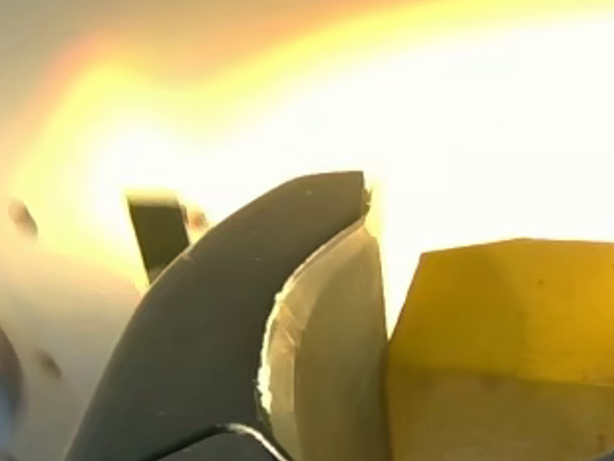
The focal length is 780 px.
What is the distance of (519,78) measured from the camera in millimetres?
210

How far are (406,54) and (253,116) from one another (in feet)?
0.166

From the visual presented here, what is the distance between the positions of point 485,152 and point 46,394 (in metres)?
0.209

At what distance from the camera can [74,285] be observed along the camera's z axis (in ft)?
0.953

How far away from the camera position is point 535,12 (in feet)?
0.656

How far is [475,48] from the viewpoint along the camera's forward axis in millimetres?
209

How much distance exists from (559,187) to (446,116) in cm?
4.0

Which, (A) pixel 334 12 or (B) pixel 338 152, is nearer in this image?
(A) pixel 334 12

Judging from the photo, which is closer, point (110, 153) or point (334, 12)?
point (334, 12)

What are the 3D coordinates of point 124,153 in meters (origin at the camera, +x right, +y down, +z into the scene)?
(-0.058, -0.024, 0.255)

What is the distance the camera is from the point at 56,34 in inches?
9.42

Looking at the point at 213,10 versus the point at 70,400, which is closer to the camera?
the point at 213,10

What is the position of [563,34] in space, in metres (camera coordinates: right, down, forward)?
(0.068, -0.052, 0.201)

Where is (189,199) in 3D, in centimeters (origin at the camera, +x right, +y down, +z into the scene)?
(-3.7, -1.0, 25.8)

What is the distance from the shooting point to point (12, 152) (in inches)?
10.47

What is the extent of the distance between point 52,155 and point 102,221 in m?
0.027

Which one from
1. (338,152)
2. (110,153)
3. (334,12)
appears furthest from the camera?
(110,153)

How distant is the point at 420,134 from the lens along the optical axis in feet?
0.740

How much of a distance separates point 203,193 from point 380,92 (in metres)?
0.069

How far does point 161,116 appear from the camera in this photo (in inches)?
9.63

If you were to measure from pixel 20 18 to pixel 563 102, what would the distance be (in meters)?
0.160

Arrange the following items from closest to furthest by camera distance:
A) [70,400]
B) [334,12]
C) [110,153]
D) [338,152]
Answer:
[334,12] → [338,152] → [110,153] → [70,400]

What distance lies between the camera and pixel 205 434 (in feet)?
0.244
